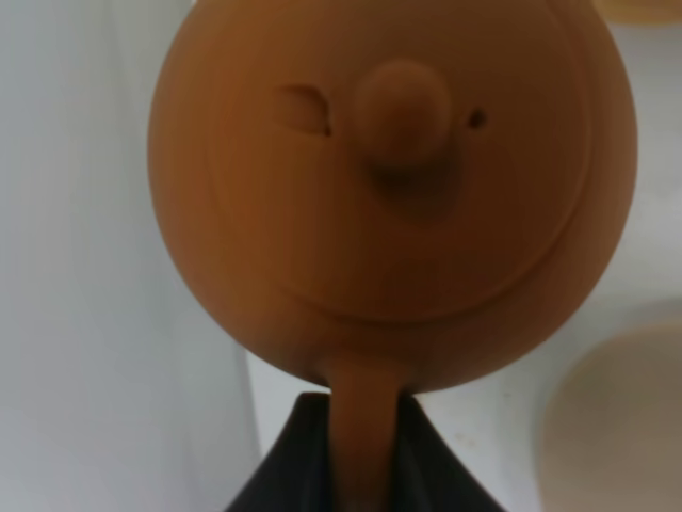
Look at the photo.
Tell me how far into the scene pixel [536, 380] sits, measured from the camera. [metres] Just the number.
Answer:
0.204
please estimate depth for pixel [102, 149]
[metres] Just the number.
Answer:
0.296
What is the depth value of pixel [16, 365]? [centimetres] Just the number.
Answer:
29.0
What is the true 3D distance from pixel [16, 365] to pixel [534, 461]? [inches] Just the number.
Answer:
8.8
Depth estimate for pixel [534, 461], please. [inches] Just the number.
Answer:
8.3
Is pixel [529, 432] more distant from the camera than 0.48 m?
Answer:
no
